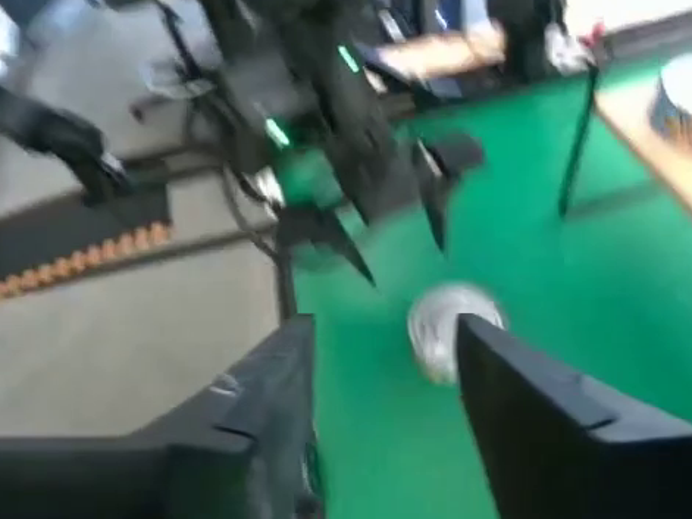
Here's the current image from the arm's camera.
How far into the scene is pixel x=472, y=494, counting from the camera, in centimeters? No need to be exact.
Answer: 38 centimeters.
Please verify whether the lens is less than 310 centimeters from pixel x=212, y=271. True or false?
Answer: True.
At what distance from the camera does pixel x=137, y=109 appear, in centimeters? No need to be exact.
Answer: 227 centimeters.
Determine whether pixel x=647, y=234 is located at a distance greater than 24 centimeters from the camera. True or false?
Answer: True.
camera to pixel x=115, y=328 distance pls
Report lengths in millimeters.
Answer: 1591 millimeters.
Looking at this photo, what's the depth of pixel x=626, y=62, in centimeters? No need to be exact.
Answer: 64 centimeters.
